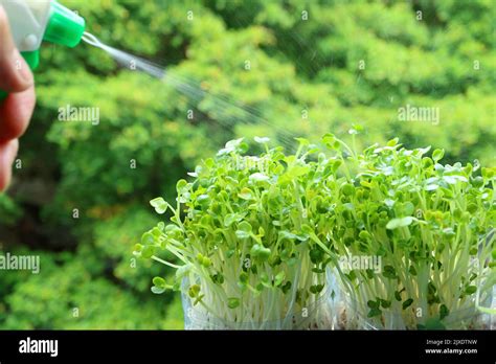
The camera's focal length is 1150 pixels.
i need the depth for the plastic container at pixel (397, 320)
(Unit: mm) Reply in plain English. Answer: The depth is 618 millimeters.
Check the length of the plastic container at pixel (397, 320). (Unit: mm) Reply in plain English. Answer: It's 90 millimeters long.
